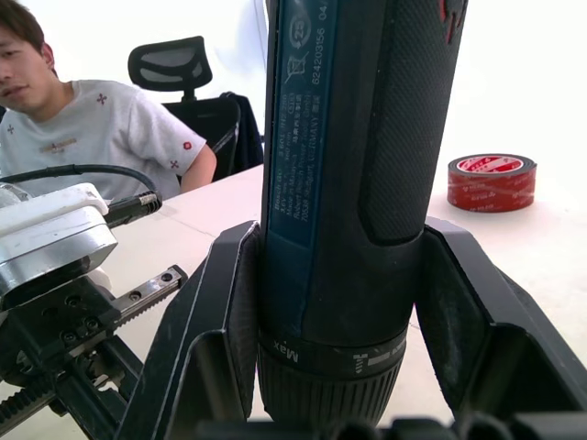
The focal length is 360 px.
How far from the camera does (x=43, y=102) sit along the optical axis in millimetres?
847

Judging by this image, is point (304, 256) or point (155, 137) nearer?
point (304, 256)

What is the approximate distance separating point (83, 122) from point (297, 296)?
0.976 metres

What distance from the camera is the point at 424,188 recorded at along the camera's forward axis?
0.228 feet

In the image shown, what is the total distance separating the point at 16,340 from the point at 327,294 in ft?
0.450

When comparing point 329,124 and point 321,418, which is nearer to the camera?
point 329,124

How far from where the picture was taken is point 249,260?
0.260 ft

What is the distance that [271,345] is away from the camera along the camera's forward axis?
0.083 metres

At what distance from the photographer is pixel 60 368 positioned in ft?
0.456

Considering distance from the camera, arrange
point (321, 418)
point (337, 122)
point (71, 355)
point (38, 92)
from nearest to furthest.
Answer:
point (337, 122) < point (321, 418) < point (71, 355) < point (38, 92)

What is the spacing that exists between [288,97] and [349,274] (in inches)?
1.39

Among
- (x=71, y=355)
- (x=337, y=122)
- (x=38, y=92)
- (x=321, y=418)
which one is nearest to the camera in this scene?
(x=337, y=122)

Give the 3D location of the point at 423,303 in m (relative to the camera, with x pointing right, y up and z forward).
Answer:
(0.029, -0.020, 0.081)

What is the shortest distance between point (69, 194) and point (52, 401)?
88mm

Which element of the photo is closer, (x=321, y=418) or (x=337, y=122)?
(x=337, y=122)

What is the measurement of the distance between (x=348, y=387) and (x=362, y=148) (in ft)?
0.173

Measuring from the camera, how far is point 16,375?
15.4cm

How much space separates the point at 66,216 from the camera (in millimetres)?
139

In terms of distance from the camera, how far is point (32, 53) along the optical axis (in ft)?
2.667

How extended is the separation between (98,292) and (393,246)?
137 millimetres

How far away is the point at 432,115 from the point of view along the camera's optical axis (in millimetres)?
64

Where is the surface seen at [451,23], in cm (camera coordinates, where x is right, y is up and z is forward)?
(2.7, 3.3, 6.1)

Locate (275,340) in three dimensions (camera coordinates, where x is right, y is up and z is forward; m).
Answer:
(-0.004, -0.028, 0.082)
